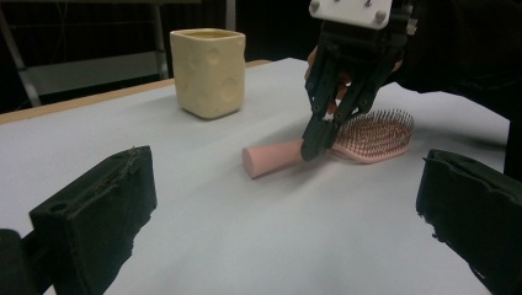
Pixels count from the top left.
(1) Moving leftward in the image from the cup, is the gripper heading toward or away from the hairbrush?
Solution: away from
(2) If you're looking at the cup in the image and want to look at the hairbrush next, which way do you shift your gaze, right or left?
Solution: right
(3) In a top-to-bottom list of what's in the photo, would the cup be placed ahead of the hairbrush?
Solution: yes
